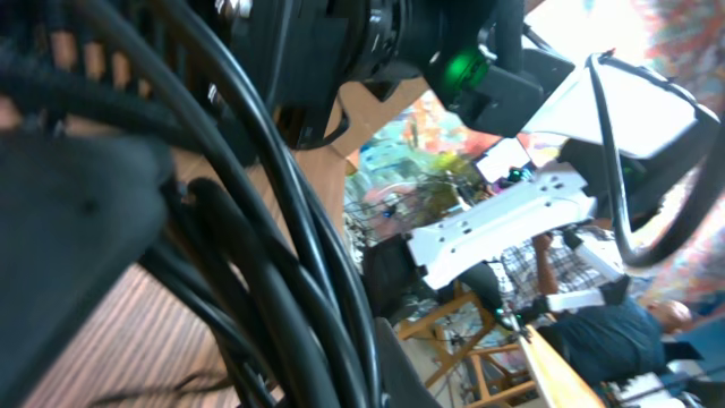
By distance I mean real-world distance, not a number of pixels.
Question: Measure how far point x=391, y=265 and point x=450, y=357 are from each other.
Answer: About 205.6 cm.

Question: Distance from camera to point x=450, y=357: does it exceed 100 cm? (yes/no)
Answer: yes

Question: What is the distance between the camera and point x=681, y=266?
Answer: It's about 314.4 cm away.

Question: ok so point x=486, y=101 and point x=394, y=28, which one is further away from the camera in this shot
Answer: It would be point x=486, y=101.

Question: what depth is point x=391, y=265 at
Answer: Roughly 42.6 cm.

Question: Please report the distance between the lens and point x=326, y=153.
Answer: I'd say 86.5 cm.

